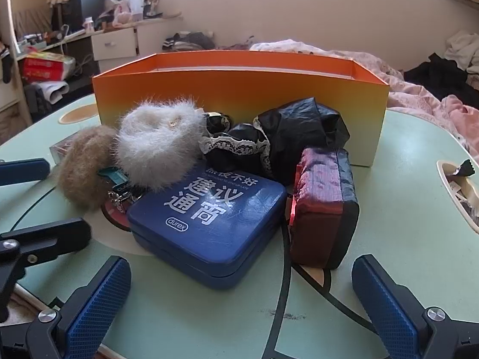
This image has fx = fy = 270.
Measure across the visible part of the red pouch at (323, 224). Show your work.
True span: about 5.2 cm
Opposite edges: (320, 269), (328, 150)
Span in pixels = sqrt((328 - 320)^2 + (269 - 150)^2) = 119 px
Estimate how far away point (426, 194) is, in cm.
14.6
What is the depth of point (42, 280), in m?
0.10
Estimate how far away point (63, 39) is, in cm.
101.8
